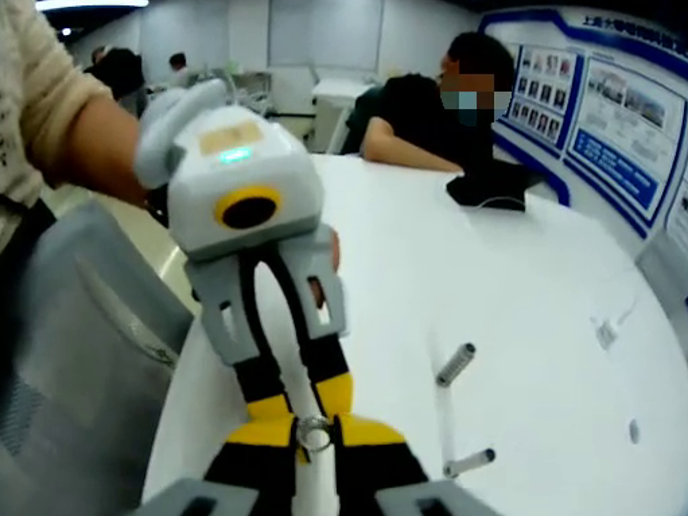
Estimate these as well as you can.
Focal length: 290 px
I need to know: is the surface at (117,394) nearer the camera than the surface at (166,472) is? No
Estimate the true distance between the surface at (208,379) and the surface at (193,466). Approximately 8.2 cm.
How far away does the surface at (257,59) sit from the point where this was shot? I'd estimate 353.5 cm.
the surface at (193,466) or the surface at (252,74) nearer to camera I'd say the surface at (193,466).
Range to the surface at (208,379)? 21.2 cm, roughly.
